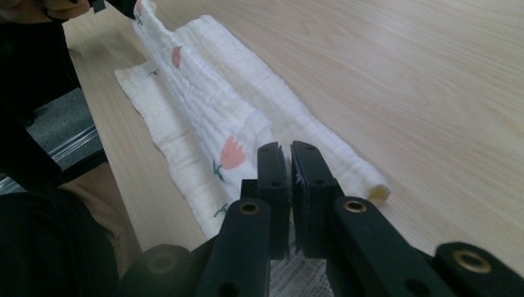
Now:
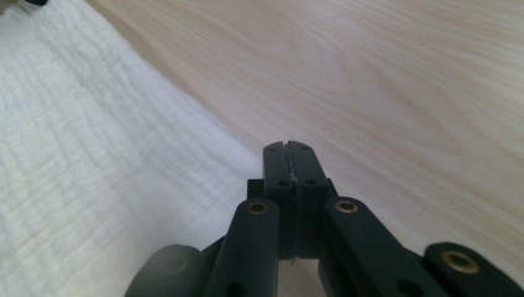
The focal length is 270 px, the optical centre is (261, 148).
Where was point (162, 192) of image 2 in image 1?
hidden
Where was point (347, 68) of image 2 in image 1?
[464, 105]
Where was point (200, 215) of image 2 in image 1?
hidden
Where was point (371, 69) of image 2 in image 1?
[485, 107]
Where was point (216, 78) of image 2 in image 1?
[351, 103]
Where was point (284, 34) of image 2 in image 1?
[405, 74]
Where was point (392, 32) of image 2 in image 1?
[502, 79]
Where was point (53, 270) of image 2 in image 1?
hidden
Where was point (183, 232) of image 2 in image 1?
hidden
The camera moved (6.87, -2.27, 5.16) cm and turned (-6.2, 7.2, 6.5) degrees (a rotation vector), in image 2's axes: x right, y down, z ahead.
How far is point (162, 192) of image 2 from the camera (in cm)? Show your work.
Match in image 1: hidden, so can't triangulate
Depth ~ 14.1 cm
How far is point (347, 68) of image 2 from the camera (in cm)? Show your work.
Match in image 1: (464, 105)
Lens distortion: small
Without the rotation = (464, 105) rotated by (6.2, -7.2, -6.5) degrees = (413, 59)
Parallax in x = 413 - 347 = 66 px
Pixels from centre = 413 - 261 = 152 px
Depth = (focal length * move right - pixels from centre * move ahead) / parallax = (270 * 6.87 - 152 * 5.16) / 66 = (1854.9 - 784.32) / 66 = 1070.58 / 66 = 16.2 cm
